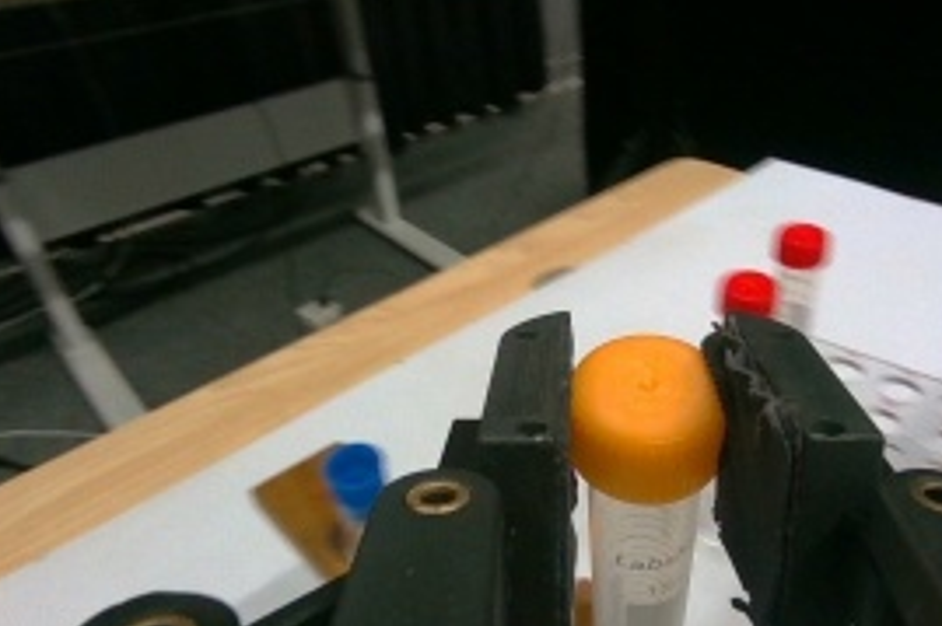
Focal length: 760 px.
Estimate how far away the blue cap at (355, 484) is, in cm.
20.5
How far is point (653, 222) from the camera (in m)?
0.631
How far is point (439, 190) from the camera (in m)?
2.187
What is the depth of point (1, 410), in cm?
143.8
